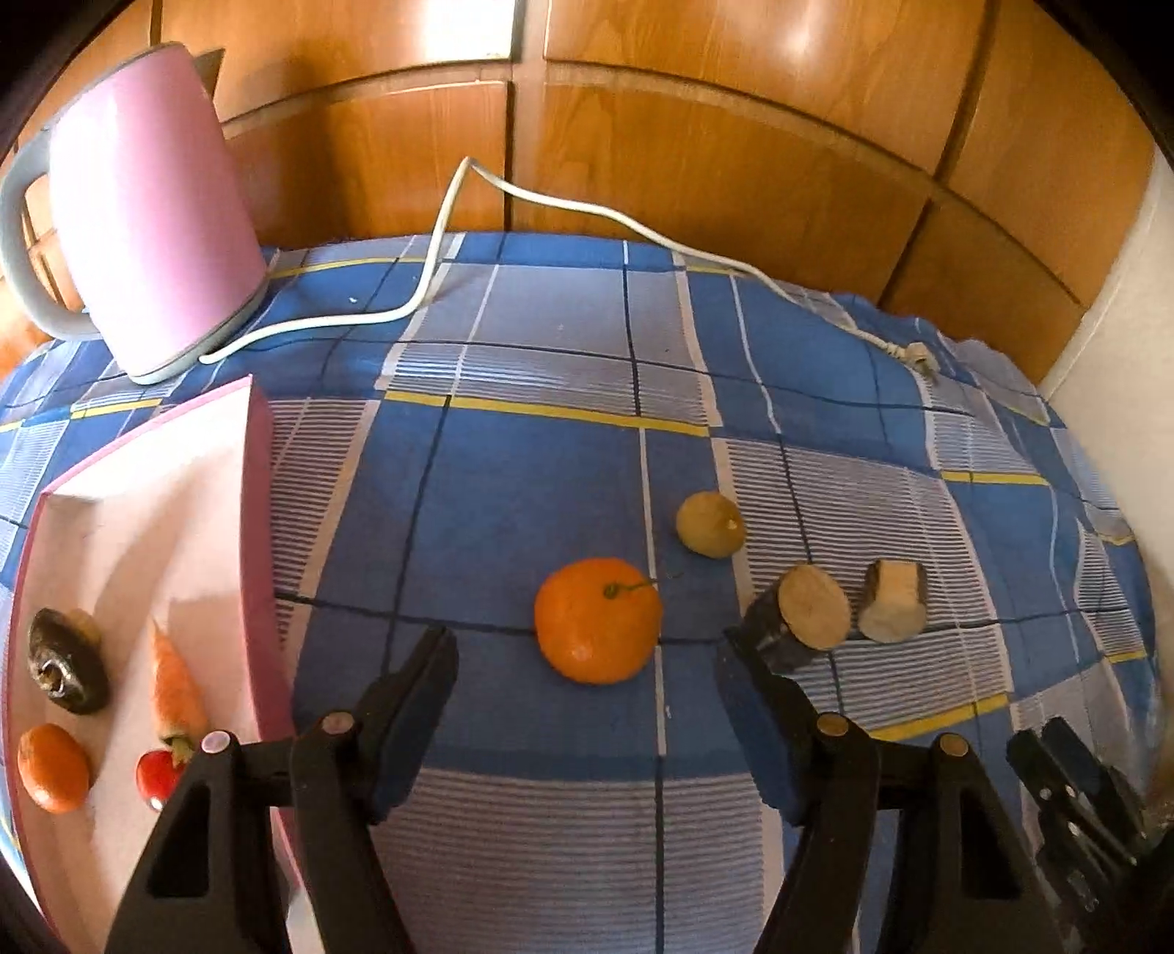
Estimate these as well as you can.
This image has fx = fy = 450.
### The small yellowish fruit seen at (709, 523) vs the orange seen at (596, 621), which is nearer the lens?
The orange.

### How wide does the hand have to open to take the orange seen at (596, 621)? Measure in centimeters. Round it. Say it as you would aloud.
Four centimetres.

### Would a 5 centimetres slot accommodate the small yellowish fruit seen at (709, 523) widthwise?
Yes.

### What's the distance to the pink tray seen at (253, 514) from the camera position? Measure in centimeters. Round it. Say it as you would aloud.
Fourteen centimetres.

